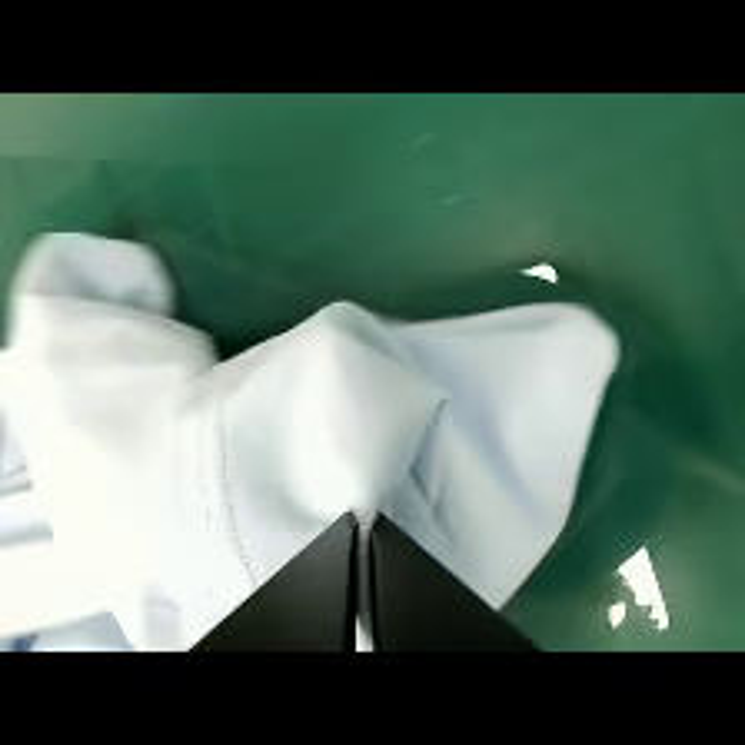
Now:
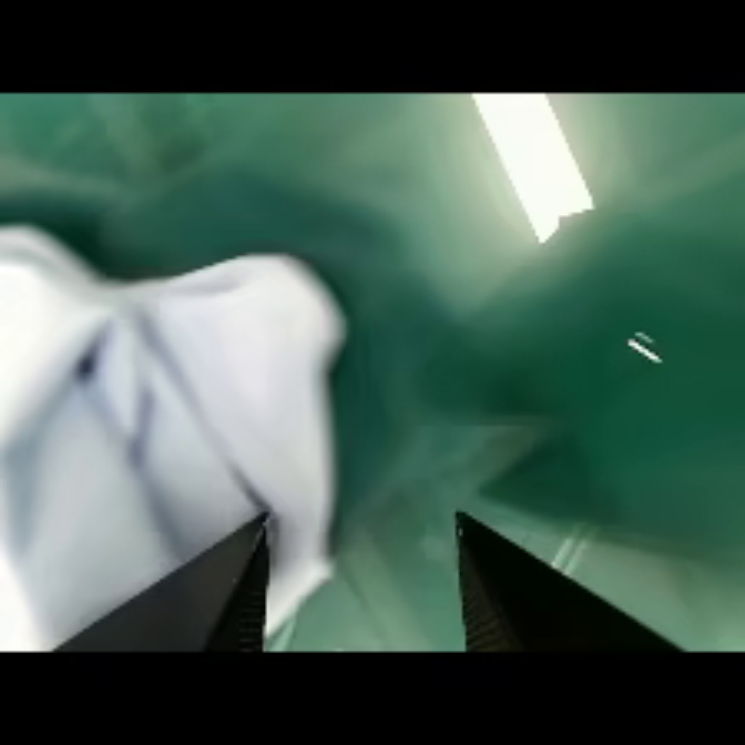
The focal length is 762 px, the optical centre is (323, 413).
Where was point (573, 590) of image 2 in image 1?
on the gripper
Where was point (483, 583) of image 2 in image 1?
on the gripper
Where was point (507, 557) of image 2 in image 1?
on the gripper
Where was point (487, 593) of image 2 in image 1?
on the gripper
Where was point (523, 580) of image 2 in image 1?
on the gripper
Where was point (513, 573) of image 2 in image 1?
on the gripper
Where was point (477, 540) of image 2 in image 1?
on the gripper
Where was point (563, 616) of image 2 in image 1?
on the gripper
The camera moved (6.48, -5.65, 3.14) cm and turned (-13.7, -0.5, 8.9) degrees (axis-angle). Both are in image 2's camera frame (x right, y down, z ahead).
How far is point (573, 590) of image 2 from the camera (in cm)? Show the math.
Match in image 1: it moves with the camera, so can't triangulate
Estimated depth ≈ 14.5 cm
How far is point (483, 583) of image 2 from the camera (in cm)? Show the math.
Match in image 1: it moves with the camera, so can't triangulate
Estimated depth ≈ 16.3 cm
